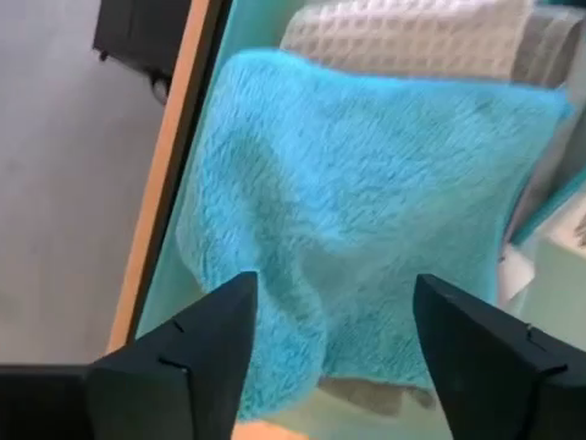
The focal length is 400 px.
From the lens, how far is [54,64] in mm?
1036

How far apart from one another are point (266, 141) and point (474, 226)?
9.1 cm

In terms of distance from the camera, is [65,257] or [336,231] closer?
[336,231]

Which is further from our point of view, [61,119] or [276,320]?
[61,119]

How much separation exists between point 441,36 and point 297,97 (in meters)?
0.063

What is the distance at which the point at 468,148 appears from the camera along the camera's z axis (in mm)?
154

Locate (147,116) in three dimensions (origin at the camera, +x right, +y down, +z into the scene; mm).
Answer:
(-375, -265, 1025)

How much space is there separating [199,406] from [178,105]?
156mm

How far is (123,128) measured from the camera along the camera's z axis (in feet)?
3.388

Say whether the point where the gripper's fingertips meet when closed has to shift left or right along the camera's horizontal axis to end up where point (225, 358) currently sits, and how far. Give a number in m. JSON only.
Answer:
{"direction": "left", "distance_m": 0.026}

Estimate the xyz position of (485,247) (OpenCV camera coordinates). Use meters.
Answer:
(0.080, 0.011, 0.162)

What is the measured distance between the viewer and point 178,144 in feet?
0.629

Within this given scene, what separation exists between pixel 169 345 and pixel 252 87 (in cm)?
11.2

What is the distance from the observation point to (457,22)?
153 mm

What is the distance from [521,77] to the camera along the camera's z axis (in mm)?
167

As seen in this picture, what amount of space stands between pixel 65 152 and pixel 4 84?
238mm

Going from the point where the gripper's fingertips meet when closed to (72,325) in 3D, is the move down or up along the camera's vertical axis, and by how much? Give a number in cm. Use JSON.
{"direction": "down", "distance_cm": 27.2}

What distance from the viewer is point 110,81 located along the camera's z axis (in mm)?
1025

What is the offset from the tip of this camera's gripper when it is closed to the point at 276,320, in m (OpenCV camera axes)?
(-0.019, 0.020, 0.047)

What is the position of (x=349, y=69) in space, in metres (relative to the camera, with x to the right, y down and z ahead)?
(0.024, -0.064, 0.167)

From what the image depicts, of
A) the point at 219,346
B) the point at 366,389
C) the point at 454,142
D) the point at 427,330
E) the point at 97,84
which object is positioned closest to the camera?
the point at 219,346

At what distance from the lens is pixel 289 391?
0.508ft

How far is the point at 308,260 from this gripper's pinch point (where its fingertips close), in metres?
0.048

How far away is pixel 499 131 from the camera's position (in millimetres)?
153

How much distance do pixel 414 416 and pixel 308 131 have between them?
0.607 ft

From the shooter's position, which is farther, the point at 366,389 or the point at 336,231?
the point at 366,389

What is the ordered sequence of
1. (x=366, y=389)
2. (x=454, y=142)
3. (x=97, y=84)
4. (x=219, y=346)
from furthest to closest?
(x=97, y=84)
(x=366, y=389)
(x=454, y=142)
(x=219, y=346)
